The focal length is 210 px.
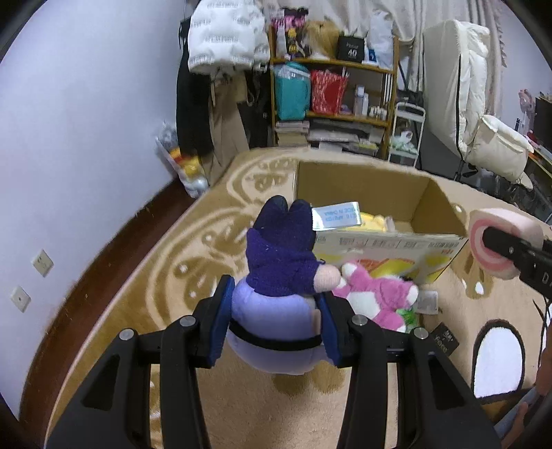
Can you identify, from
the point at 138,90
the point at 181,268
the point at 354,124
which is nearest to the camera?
the point at 181,268

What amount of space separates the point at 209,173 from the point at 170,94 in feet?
1.80

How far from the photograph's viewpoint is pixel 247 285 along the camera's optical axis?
104 mm

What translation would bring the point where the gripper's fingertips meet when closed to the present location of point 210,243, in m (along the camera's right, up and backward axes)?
(-0.104, 0.005, -0.217)

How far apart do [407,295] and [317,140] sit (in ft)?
3.78

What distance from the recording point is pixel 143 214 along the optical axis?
3.403 ft

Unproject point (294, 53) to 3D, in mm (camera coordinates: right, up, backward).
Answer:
(114, 914, -850)

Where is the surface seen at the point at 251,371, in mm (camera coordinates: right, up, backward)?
(-23, -158, -191)

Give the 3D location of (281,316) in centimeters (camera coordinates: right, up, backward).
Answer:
(0.4, -4.1, -9.0)

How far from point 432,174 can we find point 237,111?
1.48 metres

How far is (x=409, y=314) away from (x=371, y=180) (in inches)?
8.23

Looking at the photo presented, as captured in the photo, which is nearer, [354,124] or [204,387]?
[204,387]

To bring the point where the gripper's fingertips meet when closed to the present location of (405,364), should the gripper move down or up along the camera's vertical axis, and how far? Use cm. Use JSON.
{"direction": "down", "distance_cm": 1.7}

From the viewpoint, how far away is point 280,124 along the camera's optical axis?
110.3cm

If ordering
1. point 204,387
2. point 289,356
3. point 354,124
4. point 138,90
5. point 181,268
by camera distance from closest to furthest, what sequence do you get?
point 289,356 → point 204,387 → point 181,268 → point 138,90 → point 354,124

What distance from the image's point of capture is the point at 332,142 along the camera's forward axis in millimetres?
1163

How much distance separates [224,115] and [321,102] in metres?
0.54

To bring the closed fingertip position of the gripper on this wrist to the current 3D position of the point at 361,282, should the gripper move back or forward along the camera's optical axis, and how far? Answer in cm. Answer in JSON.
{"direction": "forward", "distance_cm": 7.8}

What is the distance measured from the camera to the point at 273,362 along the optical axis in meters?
0.09

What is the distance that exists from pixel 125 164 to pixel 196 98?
0.48 m

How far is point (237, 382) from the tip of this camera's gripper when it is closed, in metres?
0.15

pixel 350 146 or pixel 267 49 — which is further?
pixel 350 146

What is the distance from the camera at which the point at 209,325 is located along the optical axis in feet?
0.25

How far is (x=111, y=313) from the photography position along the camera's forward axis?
0.24 m

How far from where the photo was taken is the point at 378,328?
2.68 inches

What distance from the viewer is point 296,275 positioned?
0.304 ft

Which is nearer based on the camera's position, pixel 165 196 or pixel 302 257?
pixel 302 257
